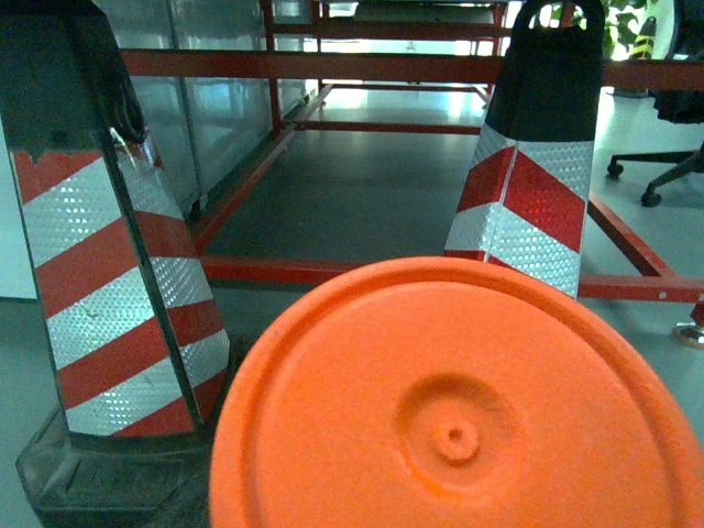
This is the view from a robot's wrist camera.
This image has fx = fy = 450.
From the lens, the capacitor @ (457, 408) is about 10.3 cm away.
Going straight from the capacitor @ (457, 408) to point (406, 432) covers 1.3 cm.
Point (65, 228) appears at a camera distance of 50.7 cm.
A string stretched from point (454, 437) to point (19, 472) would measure 79.2 cm.
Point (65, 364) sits 58.3 cm from the camera.
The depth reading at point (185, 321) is 61.3 cm.
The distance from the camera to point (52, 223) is 50.4 cm.
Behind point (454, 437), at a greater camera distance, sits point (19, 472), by 54.4 cm.
